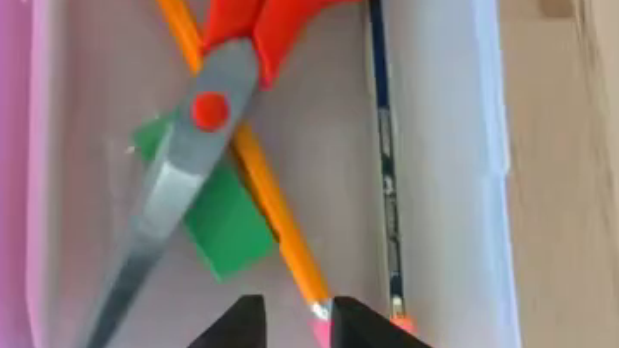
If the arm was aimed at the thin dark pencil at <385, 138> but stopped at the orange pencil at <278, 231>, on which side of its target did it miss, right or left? left
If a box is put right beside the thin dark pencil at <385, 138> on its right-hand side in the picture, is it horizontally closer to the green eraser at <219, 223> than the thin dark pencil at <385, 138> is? no
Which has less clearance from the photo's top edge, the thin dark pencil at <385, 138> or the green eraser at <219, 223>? the thin dark pencil
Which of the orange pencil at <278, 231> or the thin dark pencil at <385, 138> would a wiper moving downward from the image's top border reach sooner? the thin dark pencil
